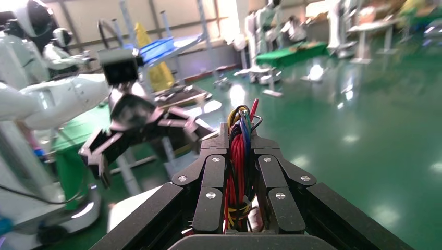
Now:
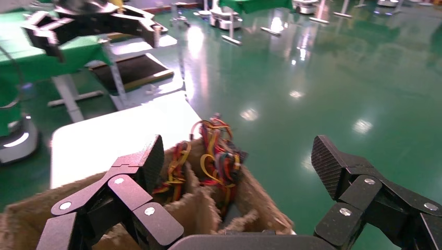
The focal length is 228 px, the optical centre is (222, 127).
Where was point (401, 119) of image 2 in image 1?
out of view
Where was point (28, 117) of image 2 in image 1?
[93, 187]
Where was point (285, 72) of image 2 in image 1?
[333, 117]
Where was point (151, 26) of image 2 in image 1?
[195, 125]
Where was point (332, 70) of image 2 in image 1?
[389, 109]
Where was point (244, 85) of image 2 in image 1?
[291, 137]
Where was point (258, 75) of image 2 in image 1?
[304, 125]
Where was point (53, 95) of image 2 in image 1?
[114, 163]
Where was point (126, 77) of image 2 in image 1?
[176, 143]
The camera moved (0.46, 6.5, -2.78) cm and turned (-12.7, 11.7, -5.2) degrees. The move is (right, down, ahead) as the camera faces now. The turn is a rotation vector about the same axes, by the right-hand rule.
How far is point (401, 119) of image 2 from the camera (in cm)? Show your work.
Match in image 1: out of view, so can't triangulate
Depth by eye ~ 210.6 cm
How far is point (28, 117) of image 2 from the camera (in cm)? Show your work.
Match in image 1: (93, 187)
Lens distortion: small
Without the rotation = (93, 187) rotated by (12.7, -11.7, 5.2) degrees = (24, 125)
Shift in y = 125 - 117 = 8 px, too small to triangulate
Depth by eye ~ 177.4 cm
